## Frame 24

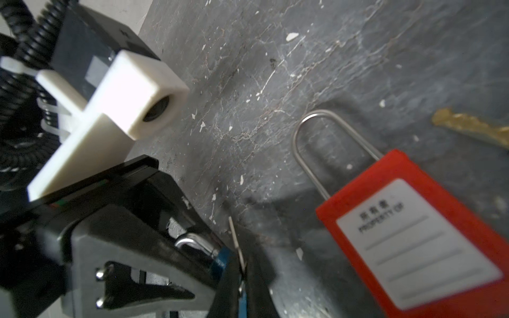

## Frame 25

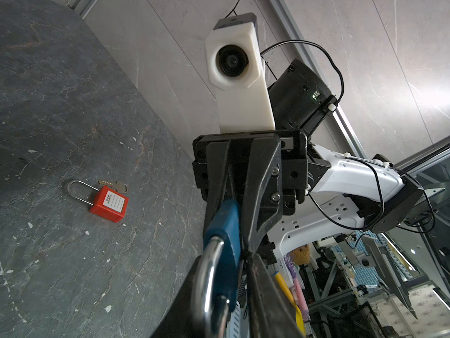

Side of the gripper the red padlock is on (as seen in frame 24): right
